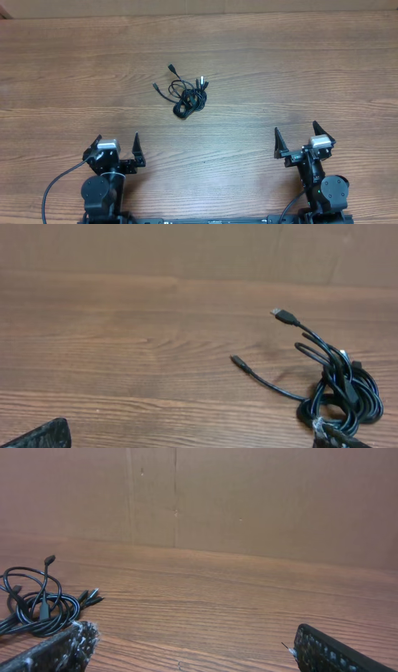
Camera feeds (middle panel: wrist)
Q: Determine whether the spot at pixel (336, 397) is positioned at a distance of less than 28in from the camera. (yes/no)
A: Yes
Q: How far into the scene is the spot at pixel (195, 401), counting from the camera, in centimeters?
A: 31.0cm
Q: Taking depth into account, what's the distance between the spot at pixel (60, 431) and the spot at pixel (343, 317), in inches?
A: 20.8in
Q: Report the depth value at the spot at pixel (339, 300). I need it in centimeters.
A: 55.1cm
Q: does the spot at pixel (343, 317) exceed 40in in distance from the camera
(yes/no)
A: No
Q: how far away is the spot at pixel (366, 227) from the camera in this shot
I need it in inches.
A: 21.4in
